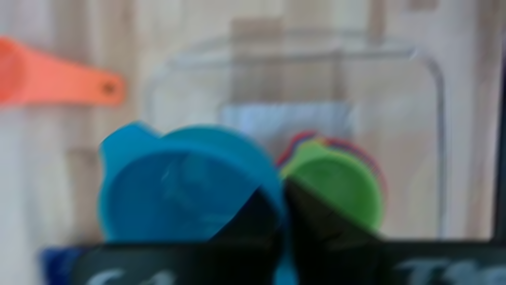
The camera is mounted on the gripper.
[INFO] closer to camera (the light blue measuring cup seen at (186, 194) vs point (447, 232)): the light blue measuring cup seen at (186, 194)
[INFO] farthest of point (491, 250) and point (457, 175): point (457, 175)
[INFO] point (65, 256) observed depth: 0.243 m
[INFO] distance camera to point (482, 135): 0.221 m
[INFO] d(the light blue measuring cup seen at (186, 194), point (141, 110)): 0.154 m
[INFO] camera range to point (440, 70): 0.219 m
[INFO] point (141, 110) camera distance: 0.244 m
